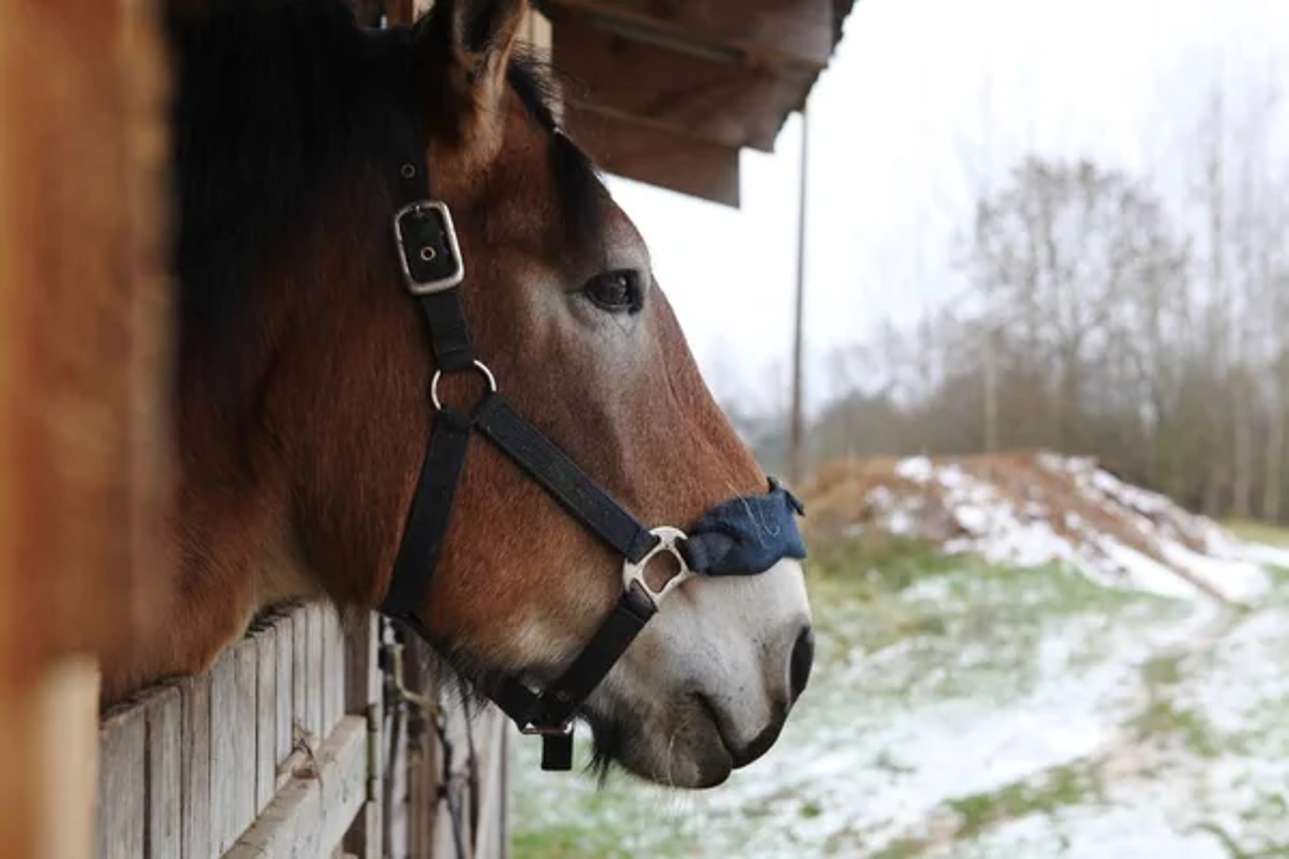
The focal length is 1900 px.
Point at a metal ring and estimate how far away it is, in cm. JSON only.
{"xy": [662, 546], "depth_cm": 134.4}
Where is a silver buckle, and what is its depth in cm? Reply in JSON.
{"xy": [450, 245], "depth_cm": 129.6}
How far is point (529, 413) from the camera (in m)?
1.322
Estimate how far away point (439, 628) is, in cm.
132.9
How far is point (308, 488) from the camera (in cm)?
129.3
